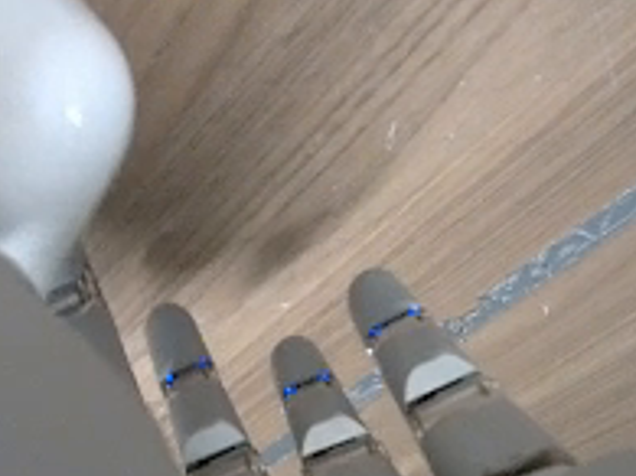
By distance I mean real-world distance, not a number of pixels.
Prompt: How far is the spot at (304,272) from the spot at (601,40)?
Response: 93mm

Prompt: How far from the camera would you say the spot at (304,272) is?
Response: 243mm

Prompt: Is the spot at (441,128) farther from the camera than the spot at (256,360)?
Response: no

